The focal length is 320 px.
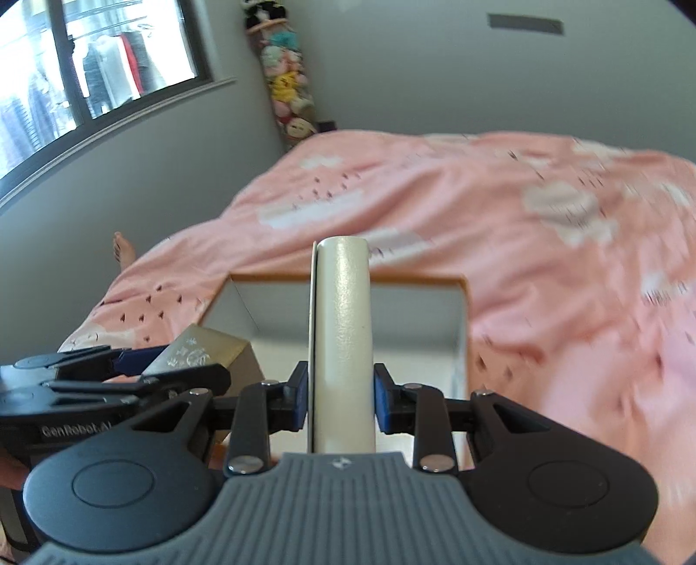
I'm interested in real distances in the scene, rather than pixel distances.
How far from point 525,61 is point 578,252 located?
1.58m

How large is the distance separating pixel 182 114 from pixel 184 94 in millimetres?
128

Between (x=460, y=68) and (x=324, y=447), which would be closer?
(x=324, y=447)

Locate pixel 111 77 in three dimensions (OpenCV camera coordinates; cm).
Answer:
(-120.5, -112.9, 108.3)

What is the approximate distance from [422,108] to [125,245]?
70.32 inches

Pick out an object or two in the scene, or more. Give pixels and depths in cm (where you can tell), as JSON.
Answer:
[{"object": "orange box", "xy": [413, 278], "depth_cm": 34.9}, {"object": "flat white case", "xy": [342, 330], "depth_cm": 13.8}, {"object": "gold box", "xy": [204, 352], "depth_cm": 18.1}, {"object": "window", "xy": [87, 73]}]

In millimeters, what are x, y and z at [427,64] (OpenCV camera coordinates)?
(501, -1337, 1512)

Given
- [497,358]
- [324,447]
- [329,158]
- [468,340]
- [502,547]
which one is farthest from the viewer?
[329,158]

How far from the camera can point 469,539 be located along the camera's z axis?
35 mm

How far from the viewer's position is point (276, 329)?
468mm

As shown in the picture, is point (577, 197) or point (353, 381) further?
point (577, 197)

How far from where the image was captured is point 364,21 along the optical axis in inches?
56.86

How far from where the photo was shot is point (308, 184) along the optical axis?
82.4cm

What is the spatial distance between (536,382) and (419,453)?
286 millimetres

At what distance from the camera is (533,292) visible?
15.61 inches

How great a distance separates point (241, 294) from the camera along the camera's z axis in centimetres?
43.3

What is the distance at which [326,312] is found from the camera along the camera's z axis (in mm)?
143

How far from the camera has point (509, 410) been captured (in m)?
0.07
